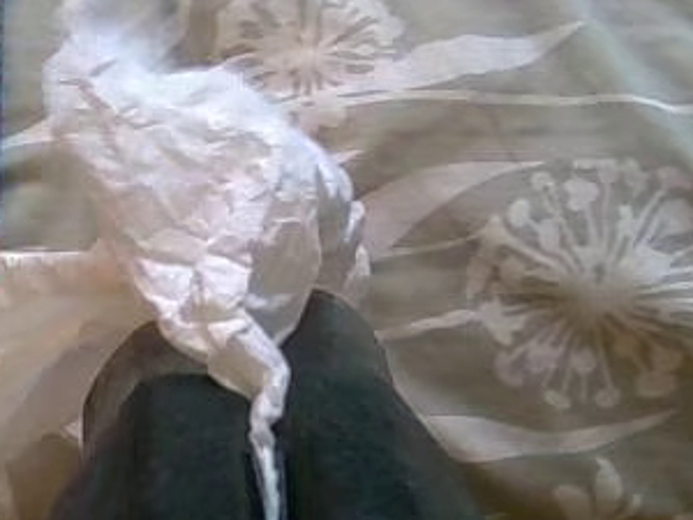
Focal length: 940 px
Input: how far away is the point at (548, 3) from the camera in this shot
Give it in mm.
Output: Looks like 286mm.
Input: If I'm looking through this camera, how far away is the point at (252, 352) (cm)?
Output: 6.8cm or so.
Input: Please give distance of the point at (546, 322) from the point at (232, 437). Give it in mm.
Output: roughly 228mm
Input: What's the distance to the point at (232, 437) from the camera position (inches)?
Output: Somewhere near 2.4in.
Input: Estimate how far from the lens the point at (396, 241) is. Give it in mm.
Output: Roughly 264mm.
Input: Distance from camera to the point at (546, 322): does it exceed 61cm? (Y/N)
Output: N
